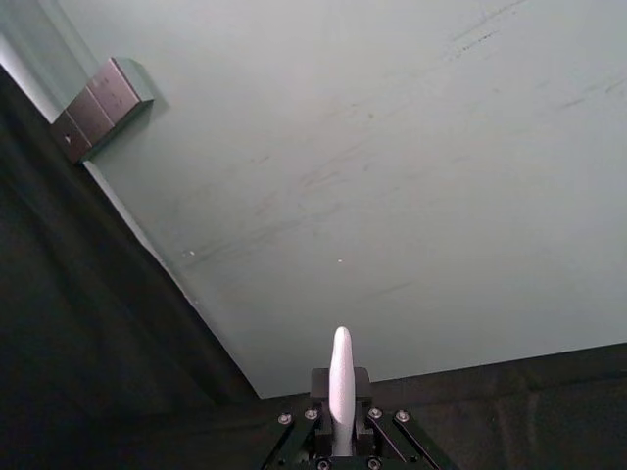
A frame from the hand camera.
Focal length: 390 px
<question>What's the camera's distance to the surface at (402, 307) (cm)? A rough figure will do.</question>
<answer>75</answer>
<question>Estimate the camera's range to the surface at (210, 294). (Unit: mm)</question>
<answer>929</answer>
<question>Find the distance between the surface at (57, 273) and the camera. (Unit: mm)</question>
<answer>824</answer>
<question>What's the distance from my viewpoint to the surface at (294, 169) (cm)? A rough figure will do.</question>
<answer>70</answer>
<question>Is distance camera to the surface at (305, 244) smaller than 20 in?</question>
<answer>No</answer>
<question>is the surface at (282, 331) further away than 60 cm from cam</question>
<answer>Yes</answer>
